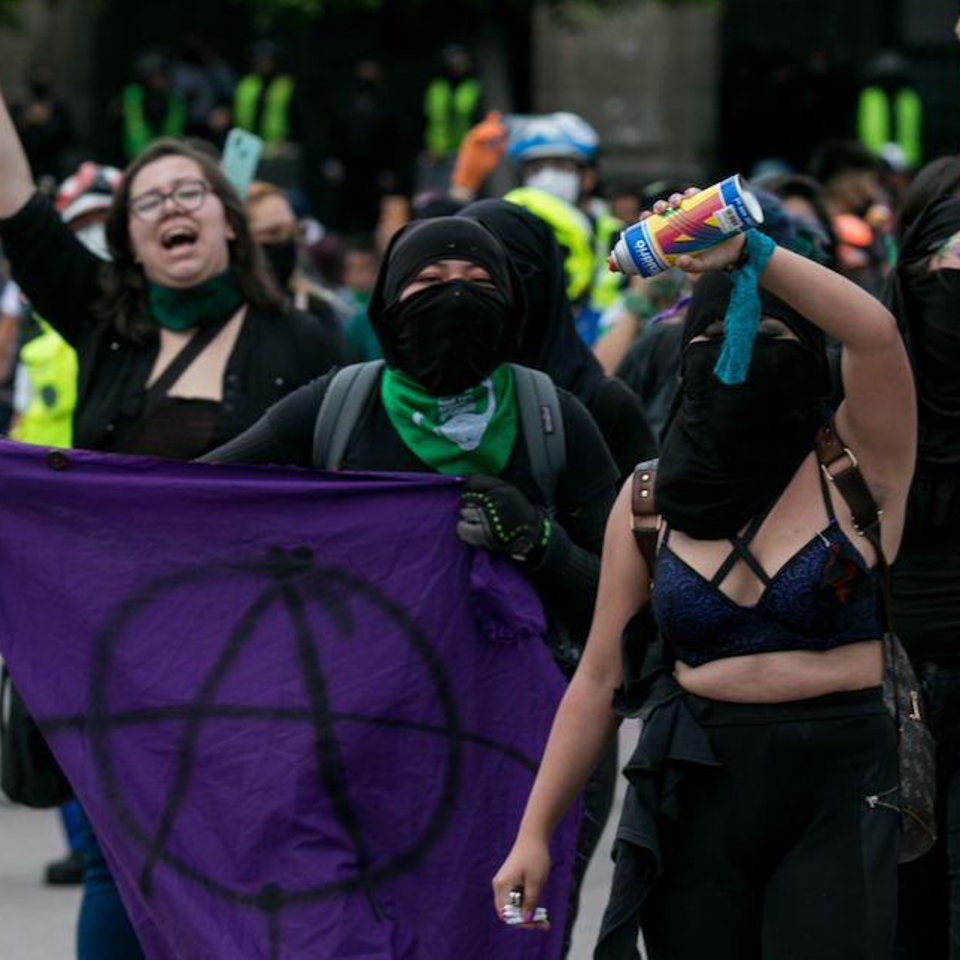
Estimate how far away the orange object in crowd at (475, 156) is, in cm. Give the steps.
Opposite edges: (498, 111), (457, 200)
Actual span: about 33.2 cm
Span in pixels = sqrt((498 - 457)^2 + (200 - 111)^2) = 98 px
Focal length: about 6270 px
Distance = focal length * actual span / span in pixels = 6270 * 33.2 / 98 = 2124.1 cm
